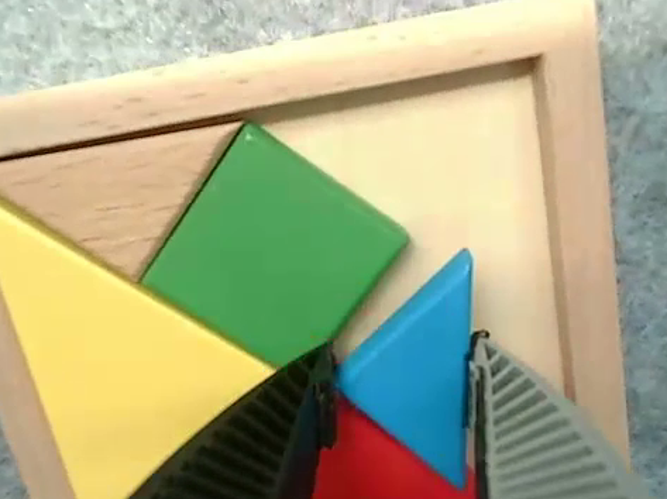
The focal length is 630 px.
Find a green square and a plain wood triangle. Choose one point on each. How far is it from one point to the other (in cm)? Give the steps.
Green square: pixel (272, 250), depth: about 11.5 cm
Plain wood triangle: pixel (110, 193), depth: about 11.2 cm
Difference in the image plane: about 2.9 cm
Depth difference = 11.5 - 11.2 = 0.3 cm
Total distance = sqrt(difference in the image plane^2 + depth difference^2) = sqrt(2.9^2 + 0.3^2) = 2.9 cm
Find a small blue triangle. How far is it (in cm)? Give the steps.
Location: (420, 313)
Edge pixels: (341, 364), (468, 369)
Size in pixels = sqrt((468 - 341)^2 + (369 - 364)^2) = 127 px
Physical size: about 2.4 cm
Depth = focal length * physical size / size in pixels = 630 * 2.4 / 127 = 11.9 cm
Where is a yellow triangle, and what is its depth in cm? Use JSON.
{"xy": [96, 370], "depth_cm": 12.0}
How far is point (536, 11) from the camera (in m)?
0.11
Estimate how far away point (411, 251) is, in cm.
12.4
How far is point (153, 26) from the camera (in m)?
0.11
